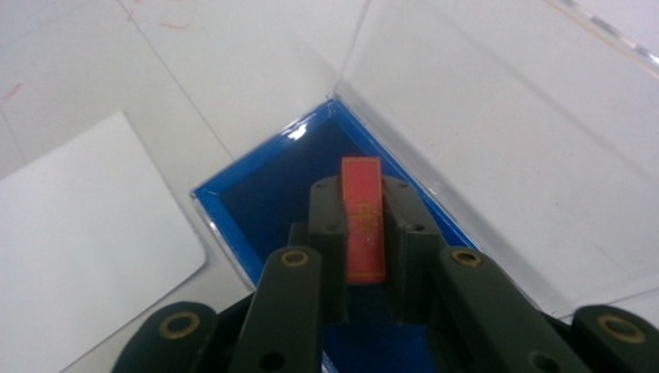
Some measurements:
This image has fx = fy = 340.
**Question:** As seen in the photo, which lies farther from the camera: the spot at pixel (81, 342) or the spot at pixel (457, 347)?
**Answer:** The spot at pixel (81, 342)

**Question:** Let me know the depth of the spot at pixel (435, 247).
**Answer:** 7.5 centimeters

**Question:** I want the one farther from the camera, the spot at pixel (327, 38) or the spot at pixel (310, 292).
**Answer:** The spot at pixel (327, 38)

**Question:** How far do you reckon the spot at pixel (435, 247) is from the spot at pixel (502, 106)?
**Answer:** 13.9 centimeters

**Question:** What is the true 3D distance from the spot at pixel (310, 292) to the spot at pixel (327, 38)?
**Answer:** 18.0 centimeters

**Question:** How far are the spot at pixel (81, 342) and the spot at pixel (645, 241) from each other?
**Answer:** 25.7 centimeters

